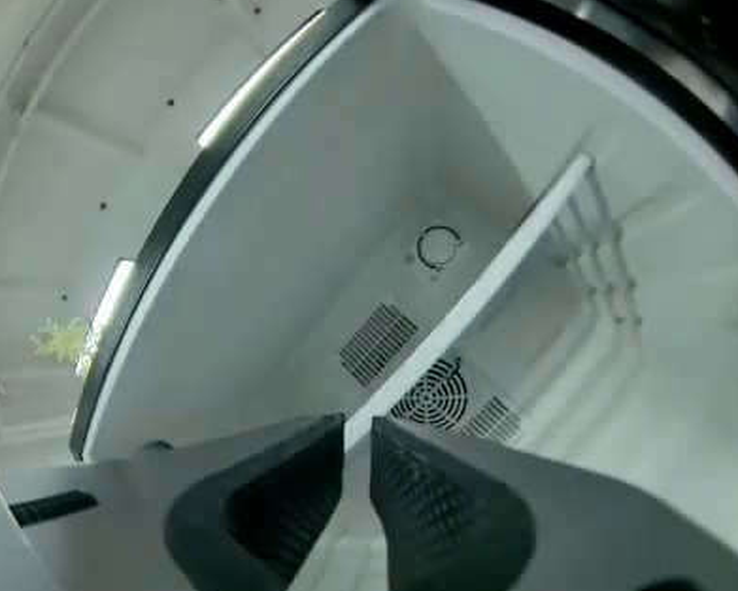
How far does the camera sit from the white shelf located at (506, 259)? 0.111 metres
How much distance separates the camera from the spot at (506, 427)? 0.257 metres
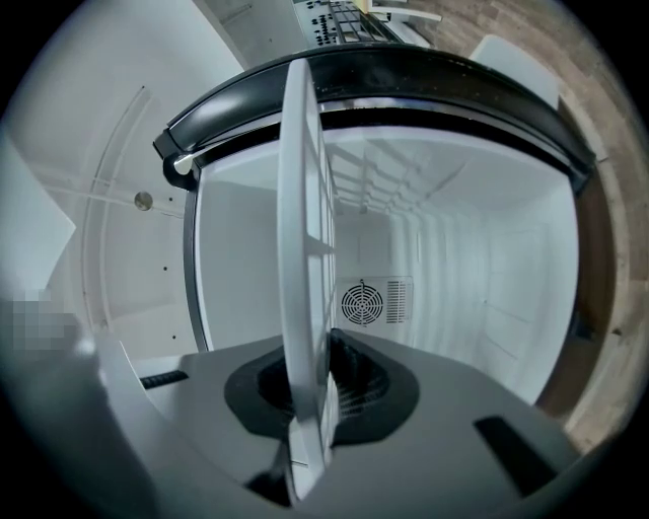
How far does the camera sit from the spot at (297, 299)? 0.051 metres
How much distance separates the camera from the spot at (200, 264)? 0.114 metres
